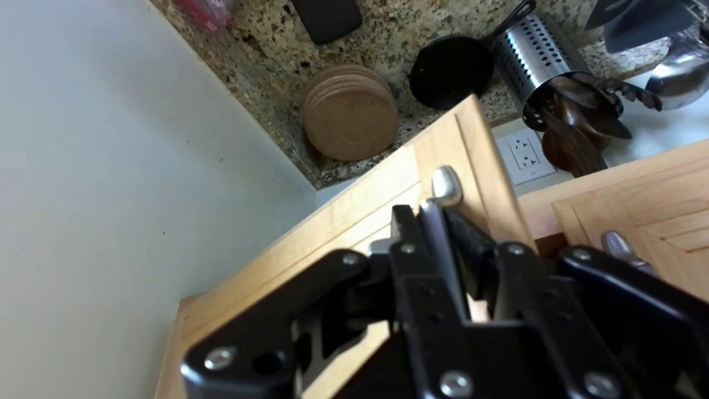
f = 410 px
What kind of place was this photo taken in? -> It looks like a kitchen with wooden cabinets and a speckled stone countertop.
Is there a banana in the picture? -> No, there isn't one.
Estimate the depth separation of the point at (337, 40) relative to the point at (186, 331). Answer in a sentence. -> Relative to the camera, the point at (337, 40) is deeper than the point at (186, 331) by 0.334 m.
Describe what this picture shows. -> A black gripper holds the metal handle of a light wooden cabinet door, with a speckled counter holding round coasters, a black pan and a metal utensil holder beyond it.
which of the point at (692, 18) and the point at (627, 213) does the camera see from farther away
Answer in a sentence. -> Seen from the camera, of the point at (692, 18) and the point at (627, 213) the further one is the point at (692, 18).
